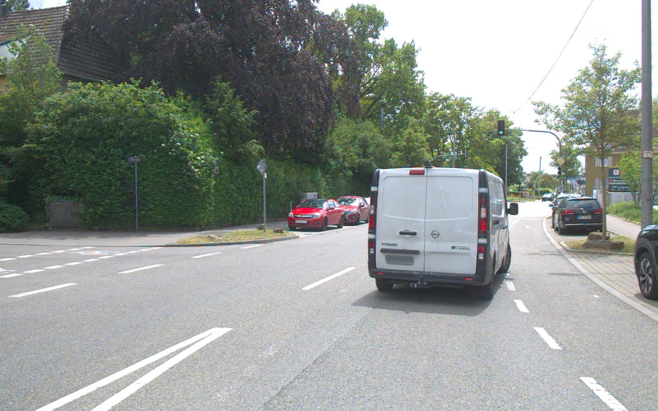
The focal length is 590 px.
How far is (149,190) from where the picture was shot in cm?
2340

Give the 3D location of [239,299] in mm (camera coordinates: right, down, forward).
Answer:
(-1333, 1330, 8829)

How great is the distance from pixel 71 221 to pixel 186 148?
16.8 feet

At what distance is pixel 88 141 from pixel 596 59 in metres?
18.8

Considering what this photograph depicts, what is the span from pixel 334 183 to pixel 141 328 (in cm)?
3459

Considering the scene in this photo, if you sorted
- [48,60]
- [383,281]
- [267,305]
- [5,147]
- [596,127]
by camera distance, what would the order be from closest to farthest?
[267,305]
[383,281]
[596,127]
[5,147]
[48,60]

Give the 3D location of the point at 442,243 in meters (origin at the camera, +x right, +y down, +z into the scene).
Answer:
(1.65, 0.53, 8.61)

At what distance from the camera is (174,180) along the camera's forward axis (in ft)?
78.2

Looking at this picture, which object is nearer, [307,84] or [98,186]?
[98,186]

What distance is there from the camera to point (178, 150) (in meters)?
24.0

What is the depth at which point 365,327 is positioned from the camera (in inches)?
278

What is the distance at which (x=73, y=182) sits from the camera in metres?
22.3

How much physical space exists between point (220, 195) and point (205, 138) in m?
2.47

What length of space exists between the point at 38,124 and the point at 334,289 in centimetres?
1815

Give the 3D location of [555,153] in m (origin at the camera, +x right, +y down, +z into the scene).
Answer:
(16.15, -3.54, 42.12)

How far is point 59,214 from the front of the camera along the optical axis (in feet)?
73.3

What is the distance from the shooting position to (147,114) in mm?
23223

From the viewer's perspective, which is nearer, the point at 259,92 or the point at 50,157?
the point at 50,157

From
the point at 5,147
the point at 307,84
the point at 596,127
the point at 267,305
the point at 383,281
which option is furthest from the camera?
the point at 307,84

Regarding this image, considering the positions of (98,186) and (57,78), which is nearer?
(98,186)

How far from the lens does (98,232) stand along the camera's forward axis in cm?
2221

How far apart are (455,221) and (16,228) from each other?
59.8 ft

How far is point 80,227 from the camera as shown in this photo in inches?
893
